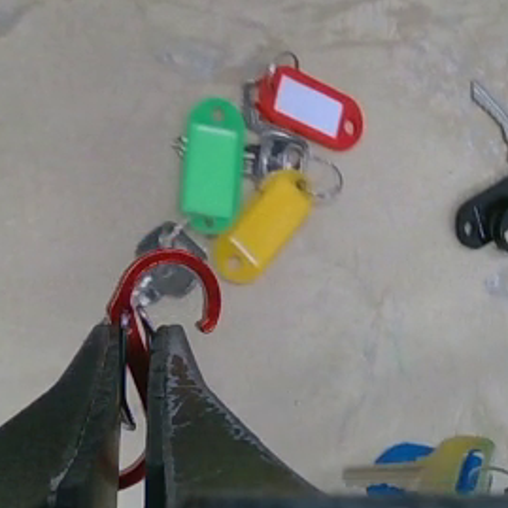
### From the camera's view, which of the two is not the rightmost: the green-tagged key @ x=212, y=178 or the red-tagged key @ x=295, y=102?
The green-tagged key

### A person stands opposite the camera, facing it. Is 'reach right from the green-tagged key @ x=212, y=178' the right advice for getting the red-tagged key @ x=295, y=102?
No

